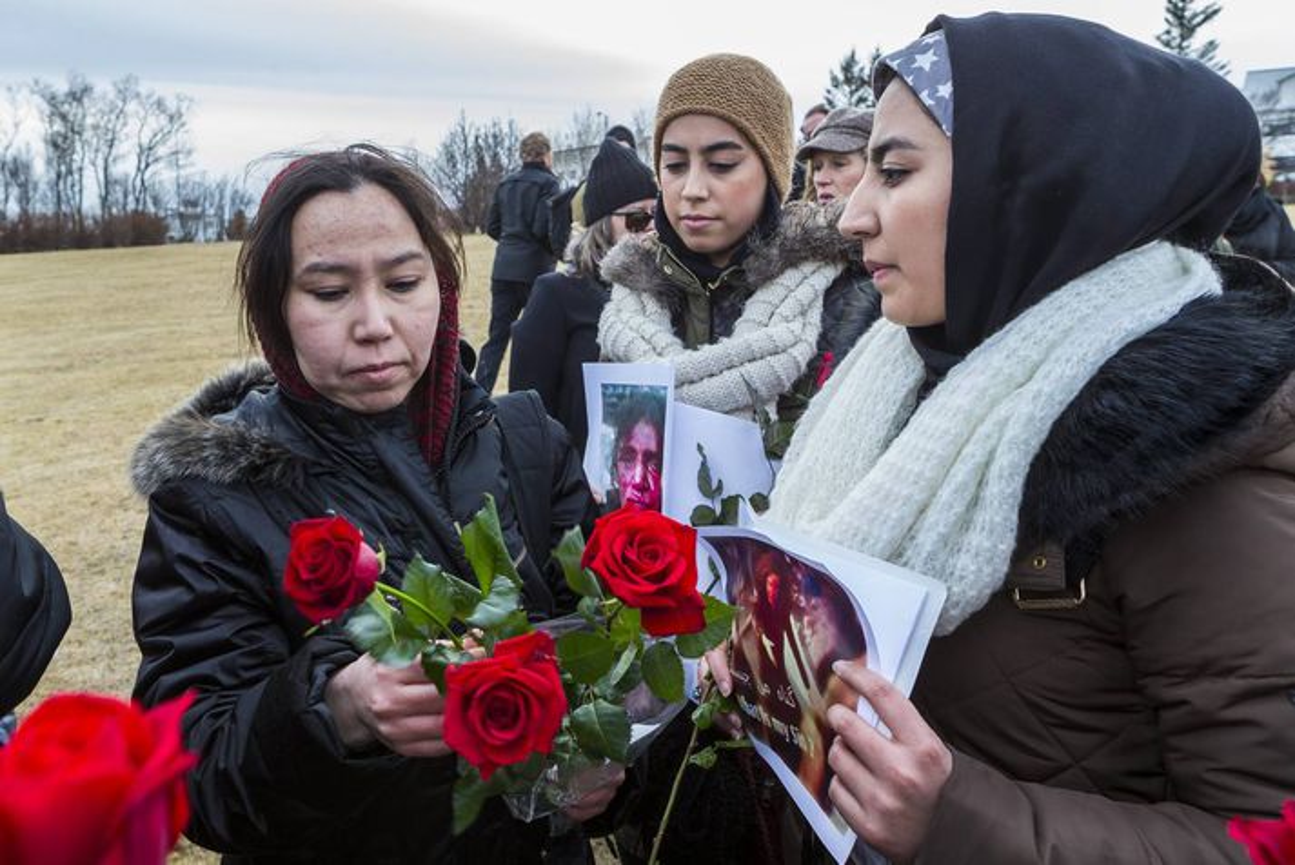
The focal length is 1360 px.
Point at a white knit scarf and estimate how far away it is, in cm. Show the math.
Pixel: (967, 427)
Endpoints: (821, 536), (1196, 253)
Span in pixels = sqrt((1196 - 821)^2 + (536 - 253)^2) = 470 px
Actual span: about 41.0 cm
Distance = focal length * actual span / span in pixels = 1360 * 41.0 / 470 = 118.6 cm
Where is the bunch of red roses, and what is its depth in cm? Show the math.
Pixel: (520, 660)
Endpoints: (302, 613), (720, 642)
Span in pixels = sqrt((720 - 302)^2 + (642 - 613)^2) = 419 px
Actual span: about 31.5 cm
Distance = focal length * actual span / span in pixels = 1360 * 31.5 / 419 = 102.2 cm
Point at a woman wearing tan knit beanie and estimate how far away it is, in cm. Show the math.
Pixel: (732, 255)
Endpoints: (711, 55), (776, 444)
Span in pixels = sqrt((776 - 711)^2 + (444 - 55)^2) = 394 px
Actual span: about 59.4 cm
Distance = focal length * actual span / span in pixels = 1360 * 59.4 / 394 = 205.0 cm
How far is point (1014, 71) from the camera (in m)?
1.196
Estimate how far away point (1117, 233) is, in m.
1.175
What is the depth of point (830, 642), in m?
1.108
